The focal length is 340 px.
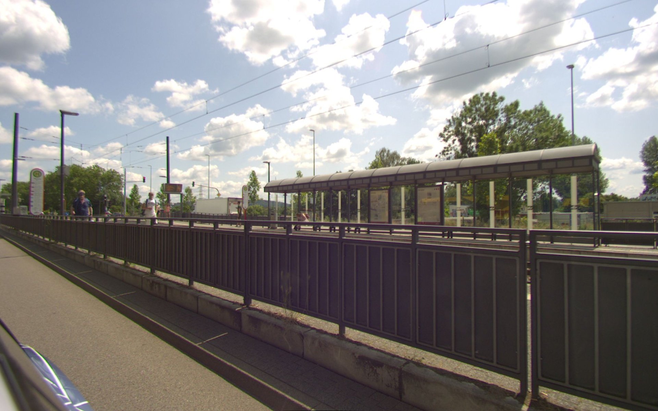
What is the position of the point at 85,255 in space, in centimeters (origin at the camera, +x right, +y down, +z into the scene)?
(-599, 125, 859)

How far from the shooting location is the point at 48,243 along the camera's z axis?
11801 mm

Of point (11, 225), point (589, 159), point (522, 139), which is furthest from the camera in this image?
point (522, 139)

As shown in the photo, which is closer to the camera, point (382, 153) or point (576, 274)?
point (576, 274)

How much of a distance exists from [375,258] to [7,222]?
27.4 meters

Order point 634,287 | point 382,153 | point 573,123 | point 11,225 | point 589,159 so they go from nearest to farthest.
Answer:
point 634,287 < point 589,159 < point 11,225 < point 573,123 < point 382,153

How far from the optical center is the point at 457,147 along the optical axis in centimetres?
4640

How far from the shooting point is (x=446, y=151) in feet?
158

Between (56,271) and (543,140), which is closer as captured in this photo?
(56,271)

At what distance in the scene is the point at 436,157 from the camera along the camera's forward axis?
47536 millimetres

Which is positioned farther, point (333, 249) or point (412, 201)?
point (412, 201)

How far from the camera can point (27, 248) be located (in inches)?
504

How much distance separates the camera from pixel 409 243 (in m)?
13.0

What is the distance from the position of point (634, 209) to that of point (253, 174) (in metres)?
55.5

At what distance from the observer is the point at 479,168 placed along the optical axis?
12.7 metres

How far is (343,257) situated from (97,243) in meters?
7.13

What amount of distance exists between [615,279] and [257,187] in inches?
2081

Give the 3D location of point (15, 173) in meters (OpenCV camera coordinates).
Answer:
(-23.89, -2.32, 26.49)

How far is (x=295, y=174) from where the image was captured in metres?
49.8

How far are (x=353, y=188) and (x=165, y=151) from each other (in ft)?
80.3

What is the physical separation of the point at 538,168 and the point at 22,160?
29911 millimetres

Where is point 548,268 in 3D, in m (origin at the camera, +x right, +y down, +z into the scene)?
(6.00, 1.65, 9.12)

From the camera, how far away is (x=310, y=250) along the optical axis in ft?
43.6
